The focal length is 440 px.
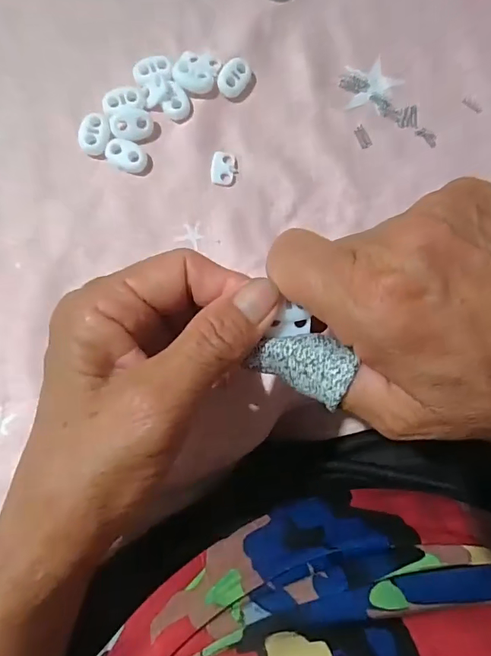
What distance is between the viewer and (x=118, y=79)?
0.239 meters

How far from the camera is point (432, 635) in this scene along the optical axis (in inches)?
5.80

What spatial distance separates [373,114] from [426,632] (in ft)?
0.816

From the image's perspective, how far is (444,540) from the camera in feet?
0.652

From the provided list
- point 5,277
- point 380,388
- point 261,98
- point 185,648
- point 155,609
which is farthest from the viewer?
point 261,98

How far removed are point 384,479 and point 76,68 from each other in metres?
0.297

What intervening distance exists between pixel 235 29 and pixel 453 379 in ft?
0.751

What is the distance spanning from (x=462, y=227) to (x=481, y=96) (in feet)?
0.581

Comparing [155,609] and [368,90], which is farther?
[368,90]

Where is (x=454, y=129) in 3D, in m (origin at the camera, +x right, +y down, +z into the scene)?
(0.121, -0.115, 0.253)

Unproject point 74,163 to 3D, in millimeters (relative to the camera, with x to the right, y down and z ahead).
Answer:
(-91, -88, 233)

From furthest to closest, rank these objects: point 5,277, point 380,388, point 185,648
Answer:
point 5,277, point 185,648, point 380,388

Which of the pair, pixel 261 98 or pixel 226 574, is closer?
pixel 226 574

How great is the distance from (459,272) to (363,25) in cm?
20.7

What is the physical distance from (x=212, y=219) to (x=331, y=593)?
18.4cm

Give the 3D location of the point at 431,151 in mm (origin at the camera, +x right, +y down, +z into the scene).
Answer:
(107, -101, 251)

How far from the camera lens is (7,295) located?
22.2 centimetres

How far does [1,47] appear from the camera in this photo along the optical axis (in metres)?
0.238

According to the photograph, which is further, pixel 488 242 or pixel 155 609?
pixel 155 609

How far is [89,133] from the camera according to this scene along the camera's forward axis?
0.752ft

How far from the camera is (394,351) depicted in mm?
132

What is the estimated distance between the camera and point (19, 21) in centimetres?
24.0

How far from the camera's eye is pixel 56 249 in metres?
0.227
